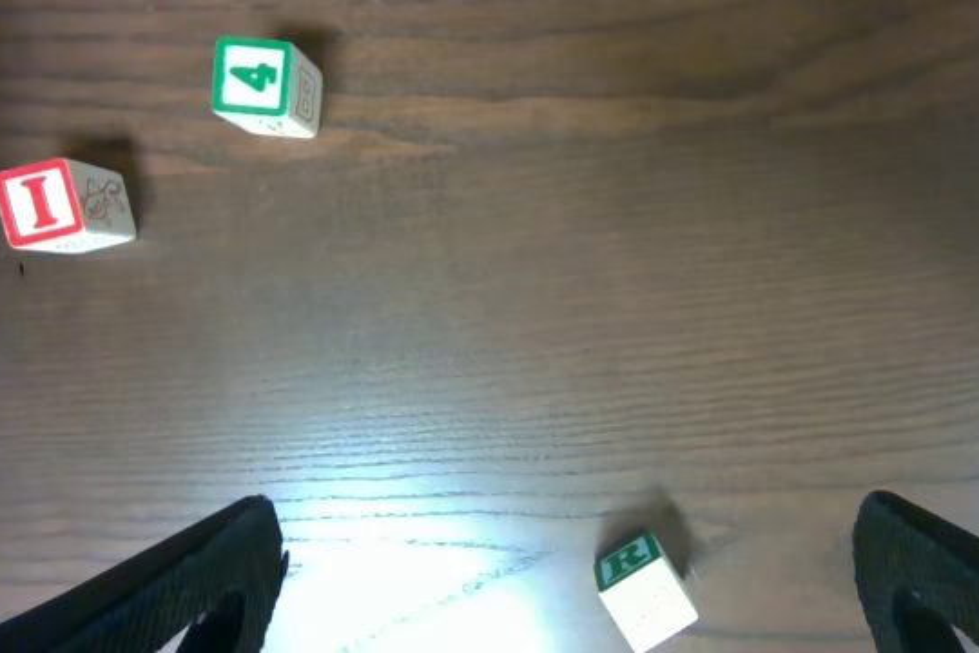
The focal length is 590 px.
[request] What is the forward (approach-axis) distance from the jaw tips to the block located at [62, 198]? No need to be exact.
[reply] about 15 centimetres
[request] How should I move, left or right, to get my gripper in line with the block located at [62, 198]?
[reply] left
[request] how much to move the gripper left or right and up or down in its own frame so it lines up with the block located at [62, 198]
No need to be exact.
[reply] left 19 centimetres, up 2 centimetres
